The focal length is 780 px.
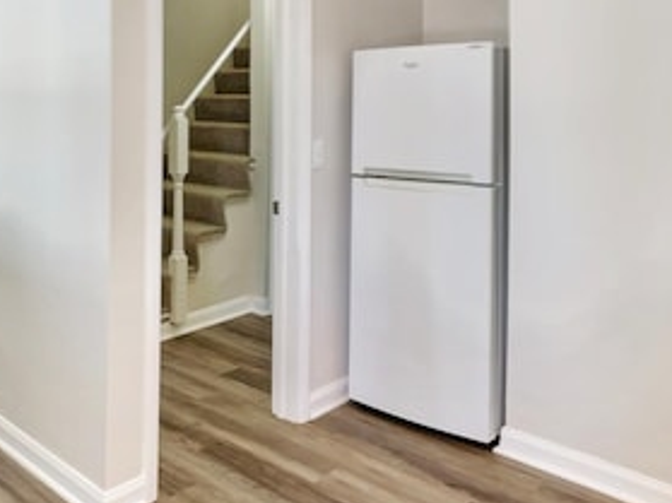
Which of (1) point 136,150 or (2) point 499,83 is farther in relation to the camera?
(2) point 499,83

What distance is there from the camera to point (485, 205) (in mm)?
3312

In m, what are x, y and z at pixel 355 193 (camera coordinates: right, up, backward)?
(0.07, 0.25, -3.65)

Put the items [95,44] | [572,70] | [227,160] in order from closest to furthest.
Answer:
[95,44]
[572,70]
[227,160]

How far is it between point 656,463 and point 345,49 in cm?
208

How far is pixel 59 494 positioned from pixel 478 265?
1879 millimetres

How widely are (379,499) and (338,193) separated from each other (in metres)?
1.46

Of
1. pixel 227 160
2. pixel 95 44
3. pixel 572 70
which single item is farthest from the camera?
pixel 227 160

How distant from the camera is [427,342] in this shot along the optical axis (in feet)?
11.4

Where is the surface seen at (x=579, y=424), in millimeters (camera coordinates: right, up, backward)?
(896, -664, -3091)

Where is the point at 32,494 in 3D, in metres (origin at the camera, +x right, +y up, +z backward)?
(-1.12, -0.89, -2.68)

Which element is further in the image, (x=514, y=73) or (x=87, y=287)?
(x=514, y=73)

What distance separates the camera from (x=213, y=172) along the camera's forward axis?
559 centimetres

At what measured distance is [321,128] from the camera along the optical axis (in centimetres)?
356

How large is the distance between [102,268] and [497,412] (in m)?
1.77

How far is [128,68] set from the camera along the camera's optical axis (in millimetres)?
2572

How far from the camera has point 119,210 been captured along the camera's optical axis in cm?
256

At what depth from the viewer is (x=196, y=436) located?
3.31 meters

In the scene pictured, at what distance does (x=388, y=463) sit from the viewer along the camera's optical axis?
3.17m

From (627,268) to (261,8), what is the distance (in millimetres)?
3197

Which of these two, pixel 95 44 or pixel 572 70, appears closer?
pixel 95 44

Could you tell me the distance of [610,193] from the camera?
2976mm

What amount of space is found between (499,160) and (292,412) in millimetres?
1366
